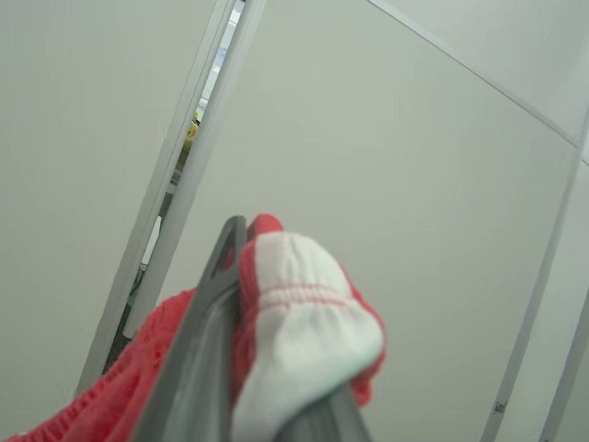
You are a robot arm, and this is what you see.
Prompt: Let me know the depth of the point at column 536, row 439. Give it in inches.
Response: 42.0 in.

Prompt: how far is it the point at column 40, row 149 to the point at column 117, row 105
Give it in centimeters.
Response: 12.9 cm.

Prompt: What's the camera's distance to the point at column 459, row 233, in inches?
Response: 35.1 in.

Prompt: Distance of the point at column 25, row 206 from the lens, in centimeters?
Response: 46.0 cm.

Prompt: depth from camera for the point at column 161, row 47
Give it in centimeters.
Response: 52.0 cm.

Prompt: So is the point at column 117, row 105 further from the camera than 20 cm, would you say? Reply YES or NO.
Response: YES.

